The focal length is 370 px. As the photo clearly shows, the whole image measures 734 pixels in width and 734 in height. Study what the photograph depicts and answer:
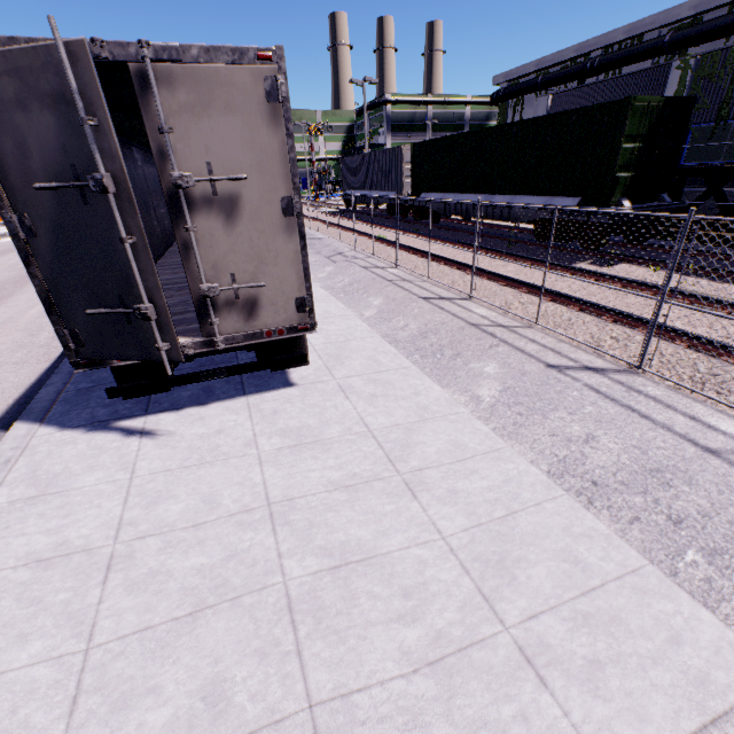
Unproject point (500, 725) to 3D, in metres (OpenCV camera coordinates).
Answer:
(0.70, 1.88, 1.92)

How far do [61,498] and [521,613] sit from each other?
4114 mm

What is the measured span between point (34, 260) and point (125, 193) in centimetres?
147

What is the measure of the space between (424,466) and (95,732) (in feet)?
9.26

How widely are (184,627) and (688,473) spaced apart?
181 inches

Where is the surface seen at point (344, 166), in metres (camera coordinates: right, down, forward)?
(-1.86, -16.61, 30.45)

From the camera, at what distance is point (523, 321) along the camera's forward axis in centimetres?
728

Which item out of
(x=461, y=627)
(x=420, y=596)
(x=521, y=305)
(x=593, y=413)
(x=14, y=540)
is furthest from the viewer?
(x=521, y=305)

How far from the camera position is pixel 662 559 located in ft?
9.78

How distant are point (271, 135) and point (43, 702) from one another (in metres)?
4.63

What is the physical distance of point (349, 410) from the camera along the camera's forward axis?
4.62 metres

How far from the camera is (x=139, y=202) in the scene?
27.3 ft

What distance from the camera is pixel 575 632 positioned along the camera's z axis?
90.1 inches

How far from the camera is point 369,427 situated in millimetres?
4289

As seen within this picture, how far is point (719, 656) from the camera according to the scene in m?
2.14

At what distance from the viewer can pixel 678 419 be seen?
4.38m

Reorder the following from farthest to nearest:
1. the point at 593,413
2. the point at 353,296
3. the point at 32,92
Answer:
the point at 353,296
the point at 593,413
the point at 32,92

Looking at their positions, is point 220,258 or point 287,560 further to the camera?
point 220,258

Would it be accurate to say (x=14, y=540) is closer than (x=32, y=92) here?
No

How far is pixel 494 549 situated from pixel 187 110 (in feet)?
15.3

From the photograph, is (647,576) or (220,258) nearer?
(647,576)

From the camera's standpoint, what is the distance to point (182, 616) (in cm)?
249

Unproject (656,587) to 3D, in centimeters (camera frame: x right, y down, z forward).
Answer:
(198, 151, 251)
